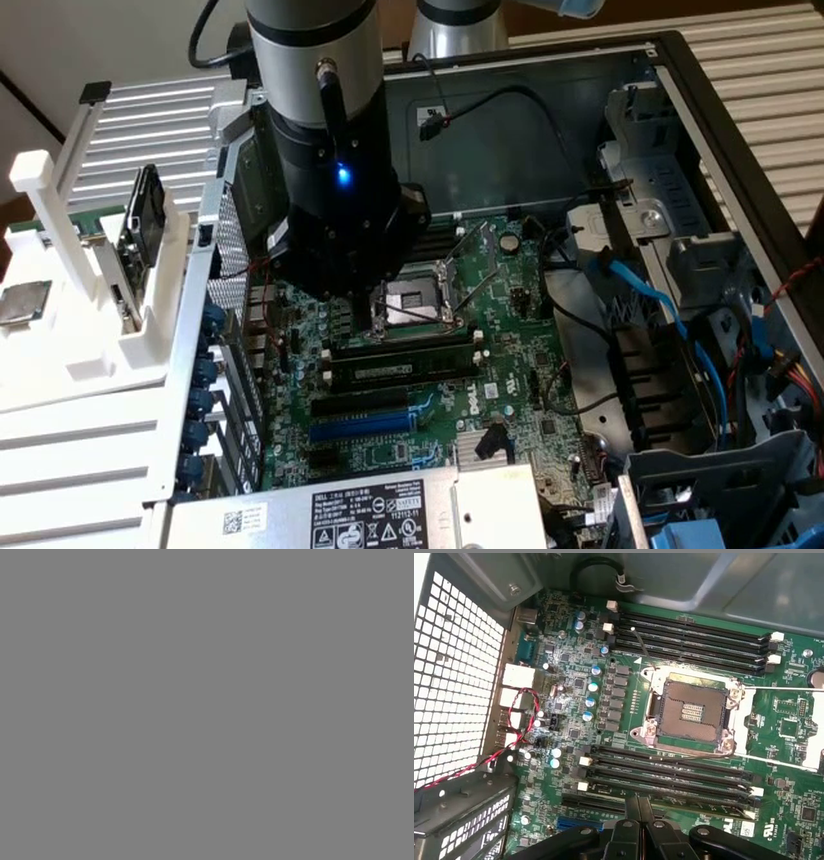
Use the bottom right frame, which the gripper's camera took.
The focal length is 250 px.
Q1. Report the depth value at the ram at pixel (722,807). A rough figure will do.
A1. The ram at pixel (722,807) sits about 9 inches away.

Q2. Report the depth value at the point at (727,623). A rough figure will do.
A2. The point at (727,623) sits about 9 inches away.

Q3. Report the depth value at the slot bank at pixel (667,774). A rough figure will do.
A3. The slot bank at pixel (667,774) sits about 9 inches away.

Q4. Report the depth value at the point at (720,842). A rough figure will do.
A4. The point at (720,842) sits about 4 inches away.

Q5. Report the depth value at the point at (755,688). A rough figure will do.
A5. The point at (755,688) sits about 8 inches away.

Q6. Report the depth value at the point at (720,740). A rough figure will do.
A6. The point at (720,740) sits about 9 inches away.

